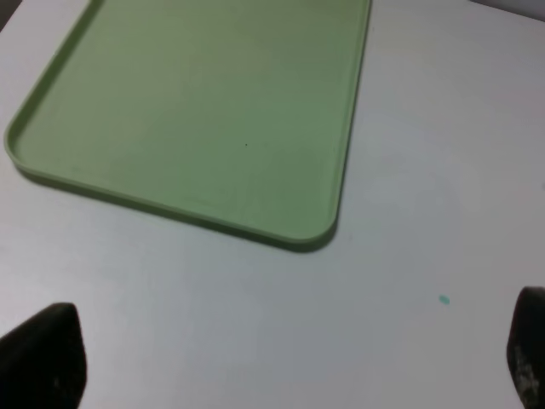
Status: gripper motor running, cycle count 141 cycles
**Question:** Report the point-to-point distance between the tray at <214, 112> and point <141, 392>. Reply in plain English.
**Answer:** Close to 23.0 centimeters.

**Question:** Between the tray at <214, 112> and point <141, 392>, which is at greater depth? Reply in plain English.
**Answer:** It's the tray at <214, 112>.

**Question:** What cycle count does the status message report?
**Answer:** The status message reports a count of 141 cycles.

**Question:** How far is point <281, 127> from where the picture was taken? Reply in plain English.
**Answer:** Looks like 44.2 centimeters.

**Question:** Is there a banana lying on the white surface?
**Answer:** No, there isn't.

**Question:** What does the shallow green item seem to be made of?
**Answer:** Plastic, it seems.

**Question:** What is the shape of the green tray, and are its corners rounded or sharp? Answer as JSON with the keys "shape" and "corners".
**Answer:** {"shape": "rectangular", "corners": "rounded"}

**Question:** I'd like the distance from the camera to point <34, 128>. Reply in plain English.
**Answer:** That's 40.7 centimeters.

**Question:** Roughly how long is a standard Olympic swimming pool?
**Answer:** A standard Olympic swimming pool is 50 metres long.

